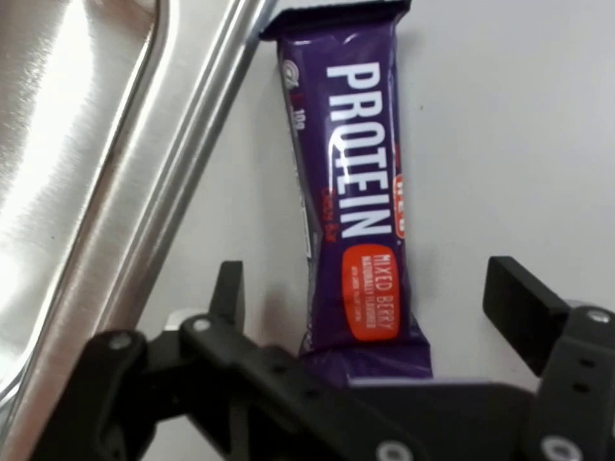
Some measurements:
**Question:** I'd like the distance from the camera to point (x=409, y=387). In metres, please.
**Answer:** 0.096 metres

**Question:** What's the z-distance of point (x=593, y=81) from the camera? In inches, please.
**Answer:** 6.7 inches

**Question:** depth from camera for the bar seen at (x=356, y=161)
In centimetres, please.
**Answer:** 15.8 centimetres

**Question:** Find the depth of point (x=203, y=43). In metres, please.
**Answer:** 0.164 metres

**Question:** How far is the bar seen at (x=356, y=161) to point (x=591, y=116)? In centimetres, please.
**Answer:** 8.8 centimetres

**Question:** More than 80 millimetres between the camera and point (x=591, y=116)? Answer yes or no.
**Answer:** yes

